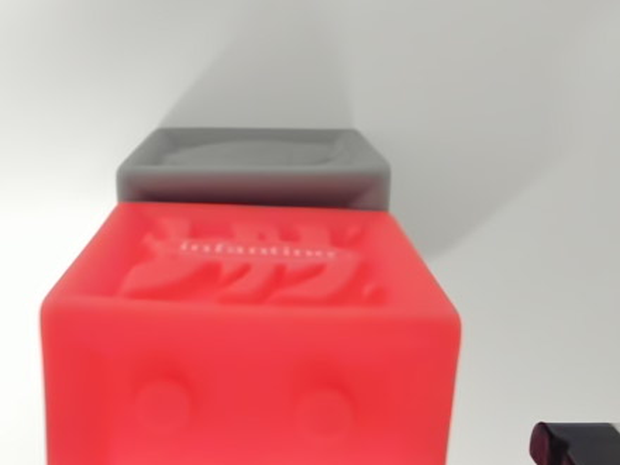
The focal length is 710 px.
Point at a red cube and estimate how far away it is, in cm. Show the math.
Location: (250, 360)
Endpoints: (47, 393), (451, 393)
Apparent size = 451 - 47 = 404 px
Actual size ~ 5.4 cm
Distance = focal length * actual size / apparent size = 710 * 5.4 / 404 = 9.5 cm
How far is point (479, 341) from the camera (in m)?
0.207
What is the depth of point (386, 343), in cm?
9.3
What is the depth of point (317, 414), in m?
0.096
